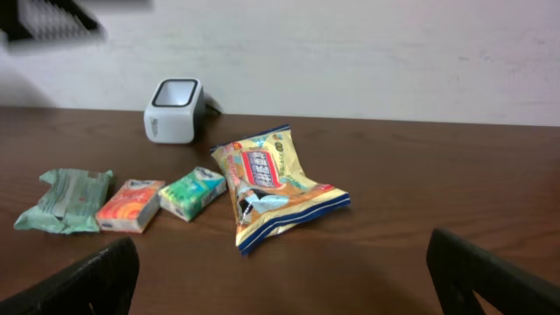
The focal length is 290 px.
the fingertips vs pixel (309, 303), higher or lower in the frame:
Higher.
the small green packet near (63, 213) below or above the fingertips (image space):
Above.
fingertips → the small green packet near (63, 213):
318mm.
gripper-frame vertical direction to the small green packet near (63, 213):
Down.
